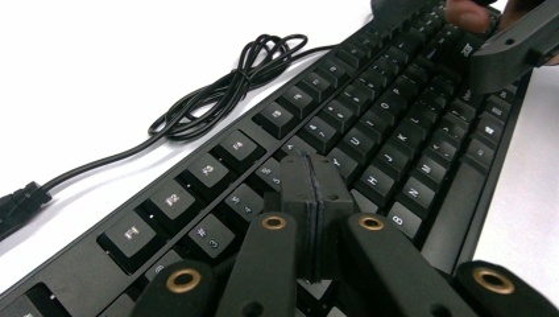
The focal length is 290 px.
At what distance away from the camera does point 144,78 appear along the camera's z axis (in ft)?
0.590

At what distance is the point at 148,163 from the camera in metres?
0.146

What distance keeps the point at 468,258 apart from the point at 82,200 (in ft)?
0.586

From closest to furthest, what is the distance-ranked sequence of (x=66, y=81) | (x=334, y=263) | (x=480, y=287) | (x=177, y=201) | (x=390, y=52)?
(x=480, y=287) < (x=334, y=263) < (x=177, y=201) < (x=66, y=81) < (x=390, y=52)

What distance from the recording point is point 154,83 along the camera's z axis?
17.8cm

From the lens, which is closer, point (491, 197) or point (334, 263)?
point (334, 263)

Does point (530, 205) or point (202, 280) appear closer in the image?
point (202, 280)

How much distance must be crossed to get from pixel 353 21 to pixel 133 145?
214 mm

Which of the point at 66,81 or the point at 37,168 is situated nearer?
the point at 37,168

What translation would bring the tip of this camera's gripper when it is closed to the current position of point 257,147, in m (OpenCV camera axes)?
(-0.020, -0.013, 0.023)

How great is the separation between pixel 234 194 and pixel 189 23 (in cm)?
16.6

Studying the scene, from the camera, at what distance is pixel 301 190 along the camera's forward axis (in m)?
0.085

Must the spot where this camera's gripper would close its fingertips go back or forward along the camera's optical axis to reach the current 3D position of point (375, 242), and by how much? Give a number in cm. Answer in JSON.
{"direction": "back", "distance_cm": 5.0}

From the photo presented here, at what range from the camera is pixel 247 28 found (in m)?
0.230

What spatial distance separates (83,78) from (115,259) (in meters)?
0.124

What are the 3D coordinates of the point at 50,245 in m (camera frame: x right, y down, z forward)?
(-0.095, 0.036, 0.117)

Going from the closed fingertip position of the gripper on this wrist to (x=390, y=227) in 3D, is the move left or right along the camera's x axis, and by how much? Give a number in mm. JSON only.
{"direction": "right", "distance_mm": 17}

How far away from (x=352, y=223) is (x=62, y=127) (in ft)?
0.518

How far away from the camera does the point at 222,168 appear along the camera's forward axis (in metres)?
0.126

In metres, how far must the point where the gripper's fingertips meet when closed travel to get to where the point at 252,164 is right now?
0.032

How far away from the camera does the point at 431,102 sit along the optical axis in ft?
0.599

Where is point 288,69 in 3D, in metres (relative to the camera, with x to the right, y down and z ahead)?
(0.006, -0.065, 0.207)

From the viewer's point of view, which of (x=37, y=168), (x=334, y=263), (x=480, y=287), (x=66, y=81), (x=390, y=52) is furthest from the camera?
(x=390, y=52)

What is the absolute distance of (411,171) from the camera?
0.149 metres

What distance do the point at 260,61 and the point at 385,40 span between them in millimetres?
97

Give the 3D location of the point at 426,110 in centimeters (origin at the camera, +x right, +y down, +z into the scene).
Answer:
(9.1, -3.0, 17.7)

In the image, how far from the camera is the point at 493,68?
0.112 meters
